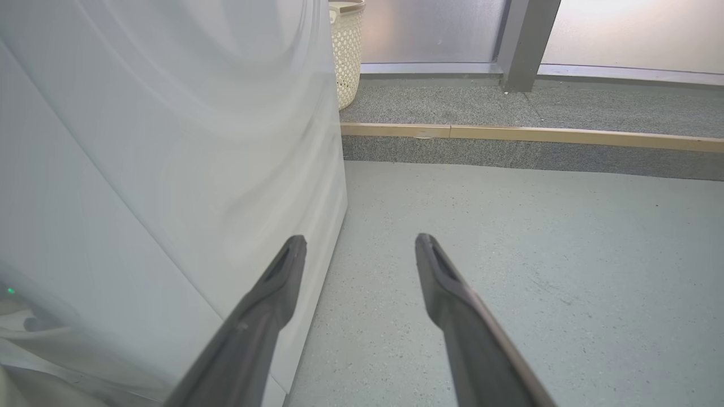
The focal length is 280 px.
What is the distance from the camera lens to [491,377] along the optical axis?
0.213ft

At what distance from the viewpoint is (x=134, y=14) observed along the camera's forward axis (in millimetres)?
137

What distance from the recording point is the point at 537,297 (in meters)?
0.508

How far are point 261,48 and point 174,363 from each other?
0.869ft

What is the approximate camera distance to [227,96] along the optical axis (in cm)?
21.7

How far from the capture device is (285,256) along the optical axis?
3.91 inches

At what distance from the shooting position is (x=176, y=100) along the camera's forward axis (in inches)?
6.71

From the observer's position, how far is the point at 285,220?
35.0 centimetres

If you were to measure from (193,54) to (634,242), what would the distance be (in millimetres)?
833

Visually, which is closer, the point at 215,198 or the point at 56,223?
the point at 56,223

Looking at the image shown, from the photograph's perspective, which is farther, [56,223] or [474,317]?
[56,223]

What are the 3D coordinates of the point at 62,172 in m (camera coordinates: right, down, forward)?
(-0.129, -0.013, 0.116)

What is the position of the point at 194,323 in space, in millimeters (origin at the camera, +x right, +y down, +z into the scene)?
(-124, 91, 208)

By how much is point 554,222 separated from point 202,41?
0.736 meters

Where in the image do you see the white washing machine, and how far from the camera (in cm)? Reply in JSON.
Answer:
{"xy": [170, 141], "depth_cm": 17.1}

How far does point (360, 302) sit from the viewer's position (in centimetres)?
52.2

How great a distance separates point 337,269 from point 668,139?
0.886 meters

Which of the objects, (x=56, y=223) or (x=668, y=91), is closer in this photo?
(x=56, y=223)
